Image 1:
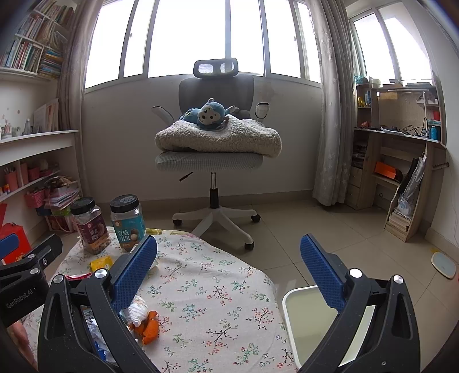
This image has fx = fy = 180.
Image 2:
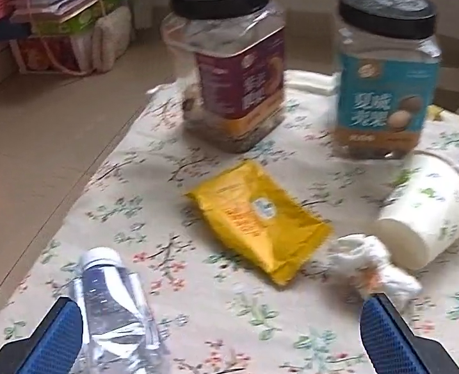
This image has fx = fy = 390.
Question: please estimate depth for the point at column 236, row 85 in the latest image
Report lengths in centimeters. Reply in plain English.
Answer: From where the picture was taken, the point at column 236, row 85 in the latest image is about 35 centimeters away.

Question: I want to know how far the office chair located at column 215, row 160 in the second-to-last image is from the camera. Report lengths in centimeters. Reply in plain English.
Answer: The image puts the office chair located at column 215, row 160 in the second-to-last image at a depth of 71 centimeters.

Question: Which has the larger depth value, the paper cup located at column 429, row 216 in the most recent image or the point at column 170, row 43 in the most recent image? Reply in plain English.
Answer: Between the paper cup located at column 429, row 216 in the most recent image and the point at column 170, row 43 in the most recent image, the object deeper in the scene is the point at column 170, row 43 in the most recent image.

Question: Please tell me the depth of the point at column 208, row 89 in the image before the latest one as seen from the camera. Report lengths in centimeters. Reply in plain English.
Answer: From the lens, the point at column 208, row 89 in the image before the latest one is about 108 centimeters away.

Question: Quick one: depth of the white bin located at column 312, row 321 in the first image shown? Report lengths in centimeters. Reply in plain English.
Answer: The camera's distance to the white bin located at column 312, row 321 in the first image shown comes out to 30 centimeters.

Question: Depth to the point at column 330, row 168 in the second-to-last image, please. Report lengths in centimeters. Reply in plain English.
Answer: Seen from the camera, the point at column 330, row 168 in the second-to-last image lies at a depth of 123 centimeters.

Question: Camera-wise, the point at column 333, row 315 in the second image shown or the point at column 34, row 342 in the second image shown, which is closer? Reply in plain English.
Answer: Of the point at column 333, row 315 in the second image shown and the point at column 34, row 342 in the second image shown, nearest the camera position is the point at column 34, row 342 in the second image shown.

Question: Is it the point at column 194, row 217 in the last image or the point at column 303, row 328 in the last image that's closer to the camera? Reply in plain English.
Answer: The point at column 194, row 217 in the last image and the point at column 303, row 328 in the last image differ in depth, and the closer of them is the point at column 303, row 328 in the last image.

